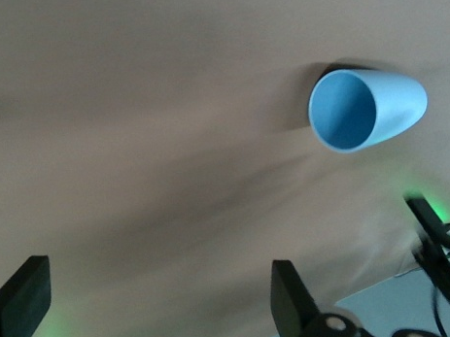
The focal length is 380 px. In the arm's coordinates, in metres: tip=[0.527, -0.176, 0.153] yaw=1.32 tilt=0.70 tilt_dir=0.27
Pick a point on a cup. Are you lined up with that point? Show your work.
Cup: pixel (360, 107)
Going straight down, the gripper lands at: (85, 98)
Offset right in the picture ≈ 0.275 m
Offset up in the picture ≈ -0.076 m
Picture right, in the arm's axes = (cos(yaw), sin(yaw)) = (cos(1.32), sin(1.32)) = (0.248, 0.969)
Picture up, in the arm's axes = (-sin(yaw), cos(yaw)) = (-0.969, 0.248)
Move = offset right × picture right + offset up × picture up = 0.275 × (0.248, 0.969) + (-0.076) × (-0.969, 0.248) = (0.142, 0.248) m
New position = tip + move = (0.527, -0.176) + (0.142, 0.248) = (0.669, 0.072) m
Distance to move = √(0.142² + 0.248²) = 0.286 m
Lined up (within 0.02 m)? 0.286 ≥ 0.02, so no
